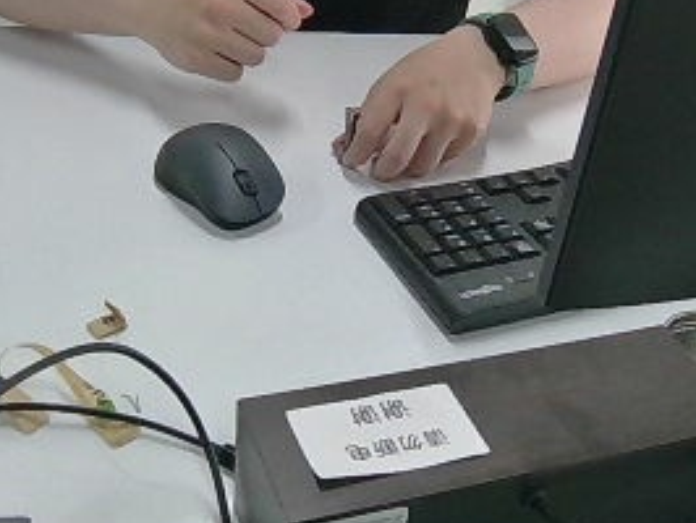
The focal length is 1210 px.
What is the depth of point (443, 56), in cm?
87.5
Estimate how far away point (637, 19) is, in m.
0.42
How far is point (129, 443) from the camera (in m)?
0.61
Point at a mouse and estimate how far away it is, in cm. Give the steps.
Pixel: (213, 166)
Endpoints: (172, 137), (277, 211)
Size in pixels = sqrt((277 - 172)**2 + (211 - 137)**2) = 128 px
True size ~ 9.0 cm
Distance from the camera = focal length * true size / size in pixels = 1210 * 9.0 / 128 = 85.1 cm
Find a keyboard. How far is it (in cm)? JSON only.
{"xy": [461, 239], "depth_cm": 76.5}
